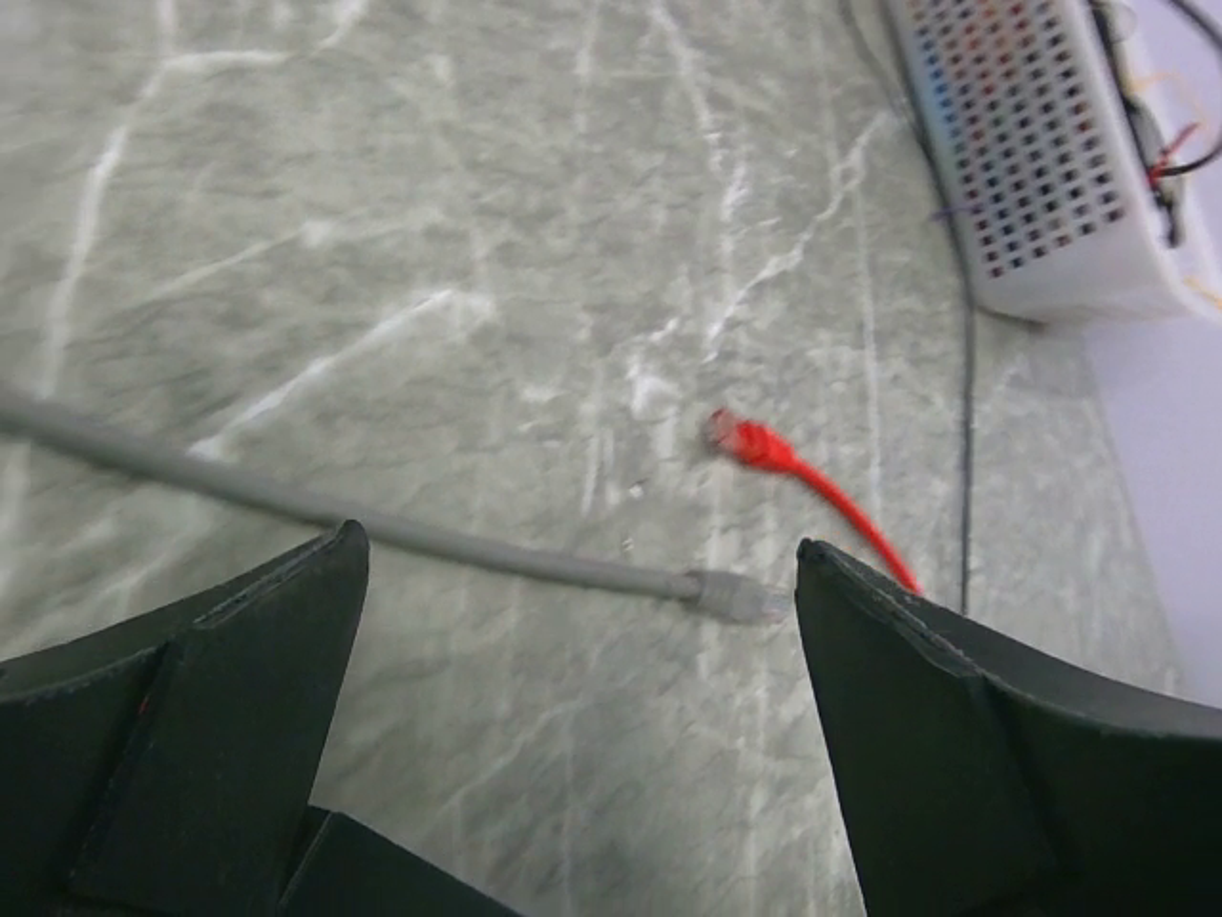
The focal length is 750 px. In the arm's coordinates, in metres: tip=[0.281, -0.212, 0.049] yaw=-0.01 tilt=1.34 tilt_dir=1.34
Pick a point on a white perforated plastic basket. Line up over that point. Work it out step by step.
White perforated plastic basket: pixel (1041, 153)
Spot straight below the gripper: (462, 583)
Gap right in the image ≈ 0.309 m
Gap up in the image ≈ 0.286 m
Image right, in the arm's axes = (cos(yaw), sin(yaw)) = (cos(-0.01), sin(-0.01)) = (1.000, -0.010)
Image up, in the arm's axes = (-sin(yaw), cos(yaw)) = (0.010, 1.000)
Move = gap right · image right + gap up · image up = 0.309 · (1.000, -0.010) + 0.286 · (0.010, 1.000) = (0.312, 0.283) m
Target = tip + move = (0.281, -0.212) + (0.312, 0.283) = (0.593, 0.071) m
Length of the move = √(0.312² + 0.283²) = 0.421 m
Lined up already (within 0.02 m)? 0.421 ≥ 0.02, so no
